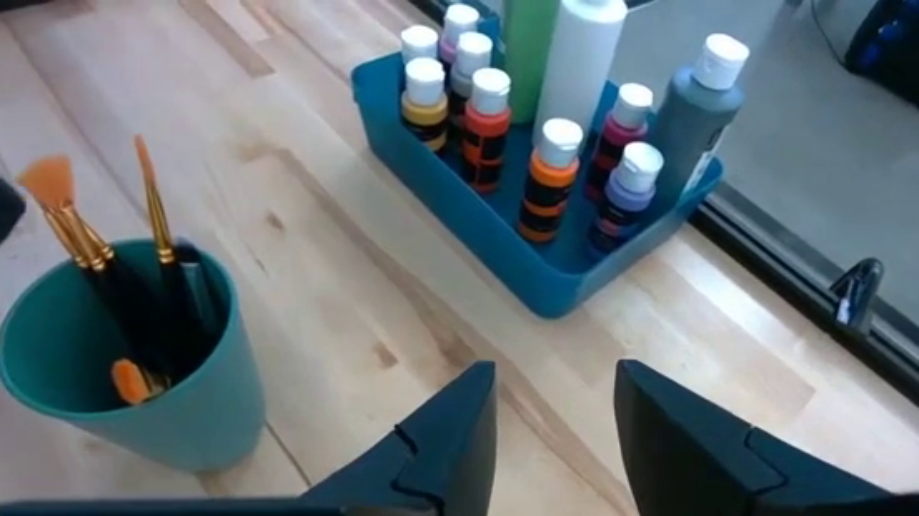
- In a frame centered on the red-orange bottle at pixel (488, 114) with image x pointing right, is the x coordinate of the green cup positive or negative? Format: JSON
- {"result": "negative"}
- Reading the photo row by row from the top, which of the green cup or the red-orange bottle at pixel (488, 114) would you reach first? Format: JSON
- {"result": "the red-orange bottle"}
- If this picture were projected onto a translucent screen, which side would the green cup be on for someone watching from behind it: left or right? Format: JSON
- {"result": "right"}
- With view-space z negative in front of the camera, would the green cup or the red-orange bottle at pixel (488, 114) have a z of greater magnitude? Answer the green cup or the red-orange bottle at pixel (488, 114). Format: JSON
- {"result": "the red-orange bottle"}
- Which direction should the red-orange bottle at pixel (488, 114) be pushed, toward the camera or away from the camera, so it ends up the same distance from the lens as the green cup? Format: JSON
- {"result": "toward the camera"}
